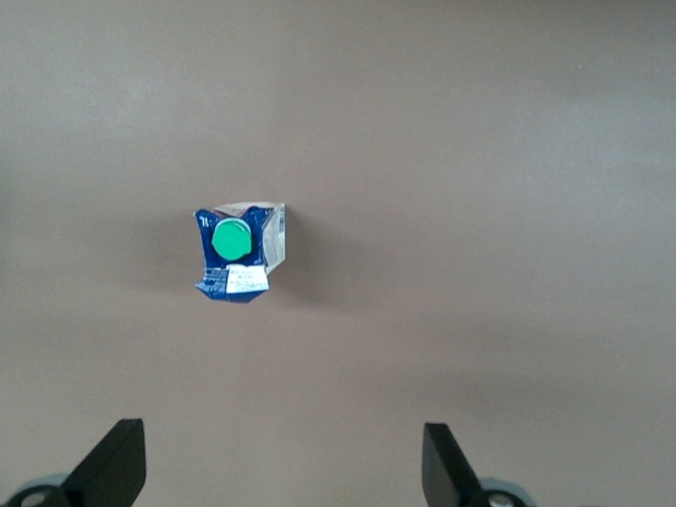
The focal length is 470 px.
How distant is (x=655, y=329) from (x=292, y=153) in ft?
1.704

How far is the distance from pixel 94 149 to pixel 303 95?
0.262 meters

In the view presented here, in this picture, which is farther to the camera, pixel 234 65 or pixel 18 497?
pixel 234 65

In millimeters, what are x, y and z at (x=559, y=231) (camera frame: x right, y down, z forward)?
(276, -27, 601)

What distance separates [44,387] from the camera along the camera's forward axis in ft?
1.975

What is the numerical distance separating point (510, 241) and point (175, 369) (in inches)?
18.07

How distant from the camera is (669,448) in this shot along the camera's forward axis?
25.55 inches

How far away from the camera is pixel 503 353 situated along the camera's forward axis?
62.0cm

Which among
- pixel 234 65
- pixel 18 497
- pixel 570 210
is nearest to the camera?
pixel 18 497

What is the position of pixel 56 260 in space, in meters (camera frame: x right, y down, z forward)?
(-0.355, 0.009, 0.580)

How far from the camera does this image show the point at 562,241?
0.603 meters

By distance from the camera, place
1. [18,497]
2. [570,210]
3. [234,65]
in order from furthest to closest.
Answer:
[570,210]
[234,65]
[18,497]

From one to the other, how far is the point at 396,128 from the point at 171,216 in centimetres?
29.5

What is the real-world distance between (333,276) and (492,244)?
0.203 m

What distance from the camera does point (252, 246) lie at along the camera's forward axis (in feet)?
1.285

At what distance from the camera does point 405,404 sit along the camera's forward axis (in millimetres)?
624

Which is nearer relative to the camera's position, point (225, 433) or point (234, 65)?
point (234, 65)

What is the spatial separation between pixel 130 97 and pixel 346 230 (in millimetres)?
305

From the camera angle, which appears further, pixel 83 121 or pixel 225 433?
pixel 225 433

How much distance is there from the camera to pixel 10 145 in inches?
21.98

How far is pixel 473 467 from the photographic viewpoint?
2.103 ft

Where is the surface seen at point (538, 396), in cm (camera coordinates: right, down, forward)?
(26.5, 19.0, 63.0)

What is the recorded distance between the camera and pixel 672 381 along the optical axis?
63.5 centimetres
